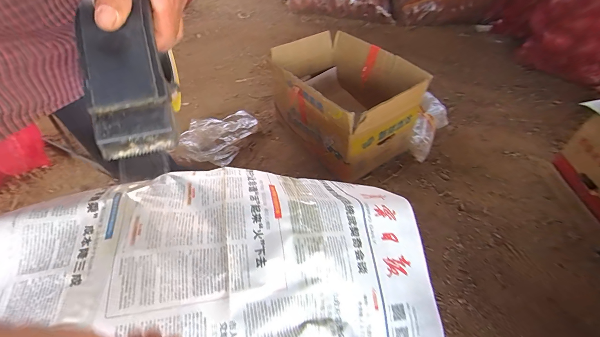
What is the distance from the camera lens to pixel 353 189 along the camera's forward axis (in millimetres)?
510

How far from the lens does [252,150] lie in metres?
1.030

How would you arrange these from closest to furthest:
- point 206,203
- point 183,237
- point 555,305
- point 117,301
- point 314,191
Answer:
point 117,301 → point 183,237 → point 206,203 → point 314,191 → point 555,305

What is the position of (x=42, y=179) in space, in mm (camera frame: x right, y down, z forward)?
(-759, 33, 884)

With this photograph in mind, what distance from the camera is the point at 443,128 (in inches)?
44.09

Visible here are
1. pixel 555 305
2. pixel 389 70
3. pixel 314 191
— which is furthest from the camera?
pixel 389 70

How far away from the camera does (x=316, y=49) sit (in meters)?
1.124

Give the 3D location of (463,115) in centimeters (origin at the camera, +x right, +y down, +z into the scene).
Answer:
(69.3, -22.6, 126.7)

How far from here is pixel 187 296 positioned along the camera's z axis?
33.2 cm

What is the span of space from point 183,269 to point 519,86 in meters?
1.825

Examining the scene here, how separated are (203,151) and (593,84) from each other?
2.066m

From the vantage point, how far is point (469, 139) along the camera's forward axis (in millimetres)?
1198

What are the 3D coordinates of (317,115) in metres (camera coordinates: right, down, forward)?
(0.049, -0.153, 0.866)

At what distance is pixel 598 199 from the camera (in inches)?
31.52

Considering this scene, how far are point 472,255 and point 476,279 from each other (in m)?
0.068

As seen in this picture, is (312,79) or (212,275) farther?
(312,79)

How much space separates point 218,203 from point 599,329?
854 millimetres

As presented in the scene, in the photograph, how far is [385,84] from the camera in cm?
100.2

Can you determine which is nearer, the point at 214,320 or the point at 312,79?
the point at 214,320

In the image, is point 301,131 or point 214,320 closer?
point 214,320

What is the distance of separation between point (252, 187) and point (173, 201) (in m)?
0.111

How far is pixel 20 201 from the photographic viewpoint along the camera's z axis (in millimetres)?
835

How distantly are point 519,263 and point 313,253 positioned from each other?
676 millimetres
